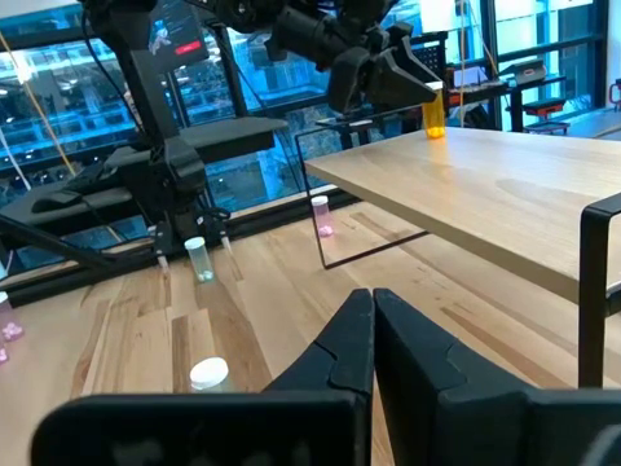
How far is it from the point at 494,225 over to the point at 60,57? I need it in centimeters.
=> 336.8cm
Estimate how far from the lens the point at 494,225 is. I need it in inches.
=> 8.9in
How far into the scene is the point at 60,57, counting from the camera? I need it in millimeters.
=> 2859mm
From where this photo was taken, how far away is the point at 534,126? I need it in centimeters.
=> 340.2cm
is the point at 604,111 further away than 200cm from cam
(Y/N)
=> Y
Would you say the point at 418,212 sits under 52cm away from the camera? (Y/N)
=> Y
